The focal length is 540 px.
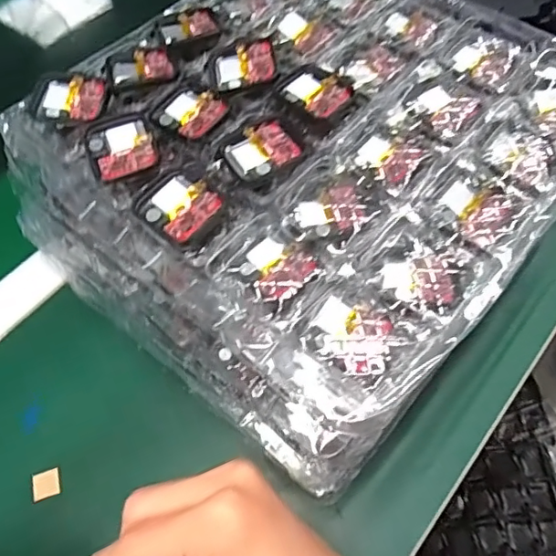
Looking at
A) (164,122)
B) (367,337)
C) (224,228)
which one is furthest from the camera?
(164,122)

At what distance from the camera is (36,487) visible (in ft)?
1.115

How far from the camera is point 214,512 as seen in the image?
24.1 cm

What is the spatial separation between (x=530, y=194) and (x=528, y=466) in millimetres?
809

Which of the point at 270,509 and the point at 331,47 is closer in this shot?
the point at 270,509

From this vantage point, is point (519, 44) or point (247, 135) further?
point (519, 44)

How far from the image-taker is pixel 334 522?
1.050 feet

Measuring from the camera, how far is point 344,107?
308 mm

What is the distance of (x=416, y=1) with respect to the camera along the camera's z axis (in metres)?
0.359

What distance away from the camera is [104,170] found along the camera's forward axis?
29.4 cm

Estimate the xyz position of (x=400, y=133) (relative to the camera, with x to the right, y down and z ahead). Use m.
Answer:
(0.071, -0.084, 0.308)

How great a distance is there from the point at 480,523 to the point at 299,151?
84.1cm

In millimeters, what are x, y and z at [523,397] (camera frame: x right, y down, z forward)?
(464, 225, 1016)

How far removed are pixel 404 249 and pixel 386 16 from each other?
18.7 cm

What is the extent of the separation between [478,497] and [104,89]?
888mm

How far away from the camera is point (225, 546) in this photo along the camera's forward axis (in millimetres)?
236

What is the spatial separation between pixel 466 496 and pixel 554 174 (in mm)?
794

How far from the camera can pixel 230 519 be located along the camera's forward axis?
0.239 meters

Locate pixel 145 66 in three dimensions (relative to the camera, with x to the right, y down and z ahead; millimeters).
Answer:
(-82, -132, 332)

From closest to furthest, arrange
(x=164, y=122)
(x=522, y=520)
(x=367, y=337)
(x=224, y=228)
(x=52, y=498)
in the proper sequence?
(x=367, y=337)
(x=224, y=228)
(x=164, y=122)
(x=52, y=498)
(x=522, y=520)

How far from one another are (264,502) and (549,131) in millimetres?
250

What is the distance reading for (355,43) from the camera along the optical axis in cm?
35.0

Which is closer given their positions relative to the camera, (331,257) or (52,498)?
(331,257)
